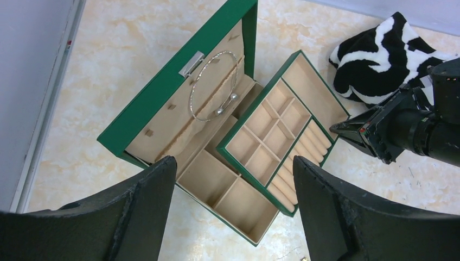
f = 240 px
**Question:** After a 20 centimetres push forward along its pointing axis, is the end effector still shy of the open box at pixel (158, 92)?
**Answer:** No.

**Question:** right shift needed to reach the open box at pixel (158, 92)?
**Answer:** No.

